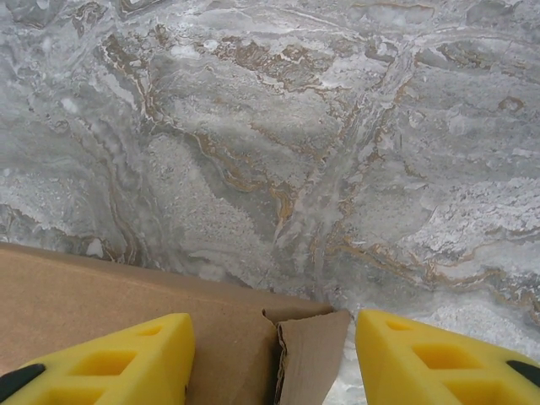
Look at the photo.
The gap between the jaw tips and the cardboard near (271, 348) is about 0.006 meters.
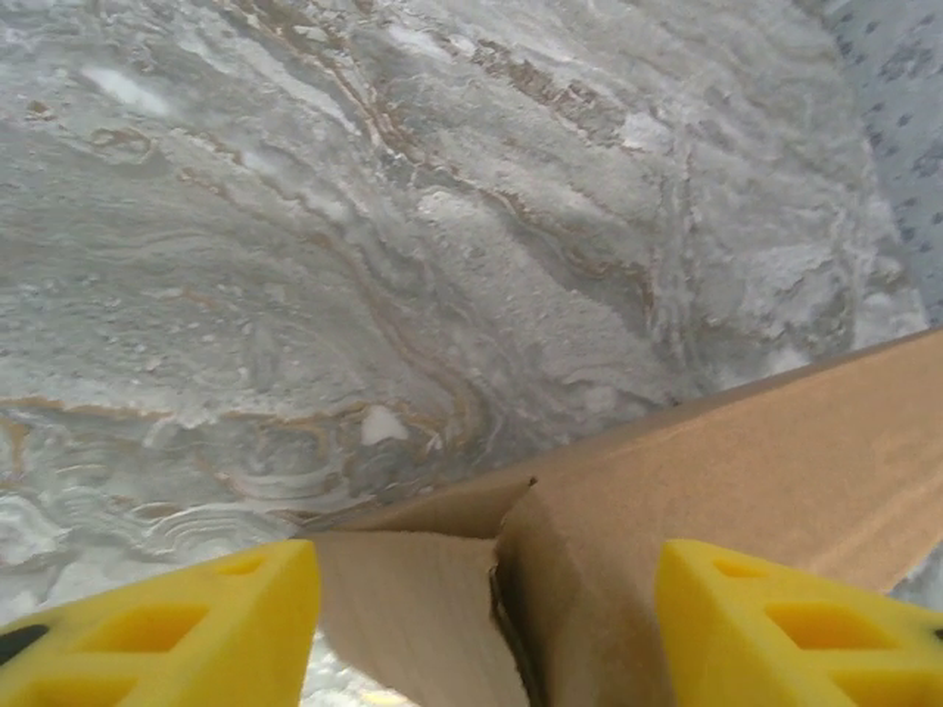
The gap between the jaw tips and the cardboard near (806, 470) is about 0.100 meters.
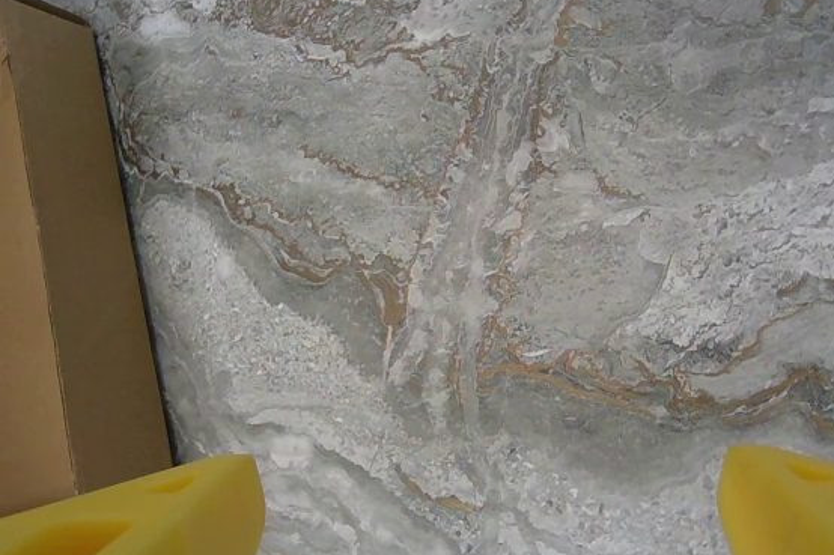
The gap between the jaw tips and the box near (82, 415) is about 0.240 meters.
